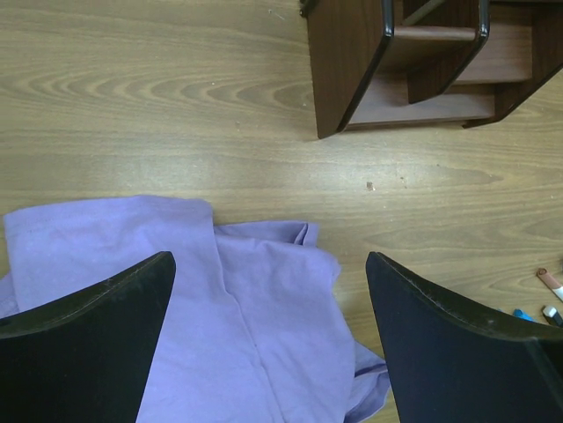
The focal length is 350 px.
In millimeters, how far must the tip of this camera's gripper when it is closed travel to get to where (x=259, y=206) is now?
190

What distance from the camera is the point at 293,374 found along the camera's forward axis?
33.8cm

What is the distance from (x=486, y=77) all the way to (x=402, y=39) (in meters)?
0.115

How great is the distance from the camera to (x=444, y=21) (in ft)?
0.867

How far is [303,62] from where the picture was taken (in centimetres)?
34.3

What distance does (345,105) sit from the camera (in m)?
0.282

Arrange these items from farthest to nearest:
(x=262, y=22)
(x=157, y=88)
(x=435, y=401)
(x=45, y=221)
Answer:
1. (x=262, y=22)
2. (x=157, y=88)
3. (x=45, y=221)
4. (x=435, y=401)

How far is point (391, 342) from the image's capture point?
117 mm

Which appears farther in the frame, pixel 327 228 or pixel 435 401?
pixel 327 228

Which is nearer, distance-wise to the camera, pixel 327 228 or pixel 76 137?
pixel 76 137

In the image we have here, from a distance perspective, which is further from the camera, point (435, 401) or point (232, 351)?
point (232, 351)

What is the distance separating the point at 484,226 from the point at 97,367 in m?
0.429

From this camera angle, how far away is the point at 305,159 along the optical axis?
347mm

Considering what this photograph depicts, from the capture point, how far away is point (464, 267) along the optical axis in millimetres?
402

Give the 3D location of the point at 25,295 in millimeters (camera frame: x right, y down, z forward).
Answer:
(-207, 64, 272)

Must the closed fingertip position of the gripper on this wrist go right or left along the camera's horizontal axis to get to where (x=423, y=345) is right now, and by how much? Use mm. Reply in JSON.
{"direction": "right", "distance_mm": 43}

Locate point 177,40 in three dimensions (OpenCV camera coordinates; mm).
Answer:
(-97, -159, 311)

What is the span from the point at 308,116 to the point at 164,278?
252mm

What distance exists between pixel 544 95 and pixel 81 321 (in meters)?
0.535

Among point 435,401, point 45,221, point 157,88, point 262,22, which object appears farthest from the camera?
point 262,22

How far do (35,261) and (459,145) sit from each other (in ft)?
1.428

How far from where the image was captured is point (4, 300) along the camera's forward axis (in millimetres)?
275

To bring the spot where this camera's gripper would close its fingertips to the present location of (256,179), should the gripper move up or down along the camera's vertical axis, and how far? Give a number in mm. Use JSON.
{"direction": "up", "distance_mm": 54}

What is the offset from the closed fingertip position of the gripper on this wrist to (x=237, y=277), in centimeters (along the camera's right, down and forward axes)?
(-3.6, 3.7, 16.5)

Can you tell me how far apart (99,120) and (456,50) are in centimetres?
29.7

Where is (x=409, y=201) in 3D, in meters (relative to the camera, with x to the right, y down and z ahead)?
(0.139, -0.016, 0.379)

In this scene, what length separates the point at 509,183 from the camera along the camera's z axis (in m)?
0.415
